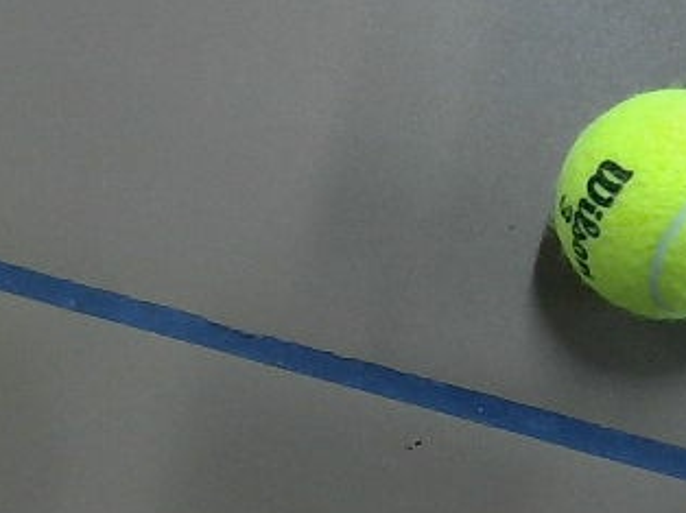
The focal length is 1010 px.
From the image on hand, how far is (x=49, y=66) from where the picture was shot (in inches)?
14.79

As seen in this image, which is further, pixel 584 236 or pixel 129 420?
pixel 129 420

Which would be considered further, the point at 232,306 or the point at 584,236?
the point at 232,306

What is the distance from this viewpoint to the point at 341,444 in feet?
1.117

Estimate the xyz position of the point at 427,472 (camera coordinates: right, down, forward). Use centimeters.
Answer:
(2.8, 7.2, 33.5)

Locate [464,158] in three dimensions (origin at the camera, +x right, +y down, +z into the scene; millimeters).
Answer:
(42, -34, 347)

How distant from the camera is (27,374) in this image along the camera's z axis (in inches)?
14.19

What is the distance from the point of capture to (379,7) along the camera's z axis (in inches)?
14.16

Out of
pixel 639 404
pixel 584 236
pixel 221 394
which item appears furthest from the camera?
pixel 221 394

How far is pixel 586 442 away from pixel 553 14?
0.484 feet

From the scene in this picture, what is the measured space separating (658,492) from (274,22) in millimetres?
209

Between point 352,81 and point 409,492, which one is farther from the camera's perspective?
point 352,81

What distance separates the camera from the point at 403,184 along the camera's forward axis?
0.349 metres

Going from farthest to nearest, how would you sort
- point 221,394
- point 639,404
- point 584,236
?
point 221,394 → point 639,404 → point 584,236

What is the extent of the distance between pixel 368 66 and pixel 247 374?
0.379 ft

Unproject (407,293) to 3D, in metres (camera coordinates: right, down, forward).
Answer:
(0.022, 0.013, 0.344)

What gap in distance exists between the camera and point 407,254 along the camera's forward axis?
346 mm

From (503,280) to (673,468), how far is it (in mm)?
83

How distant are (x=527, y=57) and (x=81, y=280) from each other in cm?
17.5

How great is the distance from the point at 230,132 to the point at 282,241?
44 mm

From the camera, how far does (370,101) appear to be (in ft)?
1.166

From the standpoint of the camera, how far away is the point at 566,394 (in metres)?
0.331

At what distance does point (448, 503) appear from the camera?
332 millimetres
